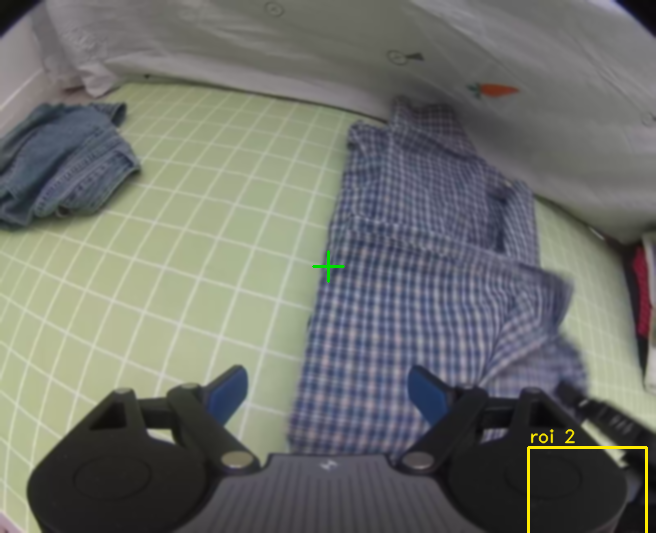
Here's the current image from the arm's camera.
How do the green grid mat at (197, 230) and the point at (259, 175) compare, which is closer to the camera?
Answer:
the green grid mat at (197, 230)
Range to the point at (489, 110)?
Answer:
13.7 inches
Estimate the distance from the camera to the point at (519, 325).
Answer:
11.3 inches
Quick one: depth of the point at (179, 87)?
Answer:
16.0 inches
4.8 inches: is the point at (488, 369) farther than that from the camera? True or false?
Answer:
true
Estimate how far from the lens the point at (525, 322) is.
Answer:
11.4 inches
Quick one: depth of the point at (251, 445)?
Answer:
8.4 inches
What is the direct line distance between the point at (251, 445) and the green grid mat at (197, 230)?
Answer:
8.4 inches
